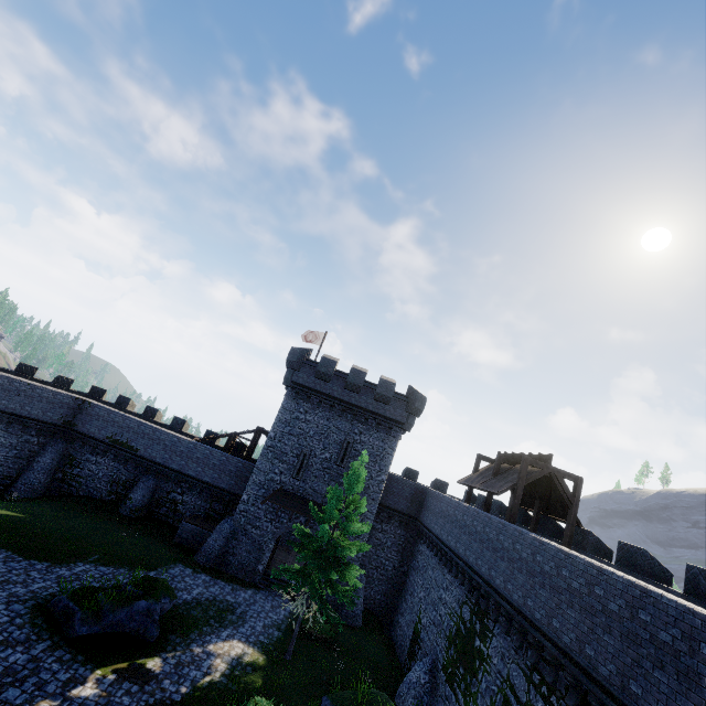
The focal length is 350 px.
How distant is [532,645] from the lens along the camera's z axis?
39.5ft

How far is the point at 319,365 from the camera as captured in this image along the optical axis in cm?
2836

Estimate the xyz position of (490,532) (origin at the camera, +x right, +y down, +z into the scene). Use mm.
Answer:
(6517, 8506, 16750)

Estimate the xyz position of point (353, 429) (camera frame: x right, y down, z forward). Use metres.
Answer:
(0.04, 6.13, 28.20)

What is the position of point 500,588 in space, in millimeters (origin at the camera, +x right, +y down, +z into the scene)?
(5997, 9591, 14375)

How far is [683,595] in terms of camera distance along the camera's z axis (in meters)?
11.5

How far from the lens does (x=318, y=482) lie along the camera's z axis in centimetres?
2708

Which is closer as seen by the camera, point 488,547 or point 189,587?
point 488,547

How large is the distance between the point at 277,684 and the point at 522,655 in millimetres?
10737

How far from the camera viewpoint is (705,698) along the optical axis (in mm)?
6750

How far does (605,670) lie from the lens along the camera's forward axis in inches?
349

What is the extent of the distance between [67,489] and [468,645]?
1258 inches

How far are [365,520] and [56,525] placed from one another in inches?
791

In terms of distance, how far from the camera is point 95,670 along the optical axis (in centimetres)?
1294

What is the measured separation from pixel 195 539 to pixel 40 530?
9.59 metres

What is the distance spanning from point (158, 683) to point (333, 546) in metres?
8.36

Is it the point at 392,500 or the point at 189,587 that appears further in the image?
the point at 392,500

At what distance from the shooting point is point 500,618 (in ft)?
47.6

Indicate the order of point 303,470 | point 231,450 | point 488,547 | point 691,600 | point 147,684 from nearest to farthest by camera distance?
1. point 691,600
2. point 147,684
3. point 488,547
4. point 303,470
5. point 231,450

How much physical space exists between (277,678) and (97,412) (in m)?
25.7

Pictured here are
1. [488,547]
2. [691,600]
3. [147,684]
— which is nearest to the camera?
[691,600]

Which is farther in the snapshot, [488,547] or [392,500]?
[392,500]

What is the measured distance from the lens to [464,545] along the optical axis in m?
18.8
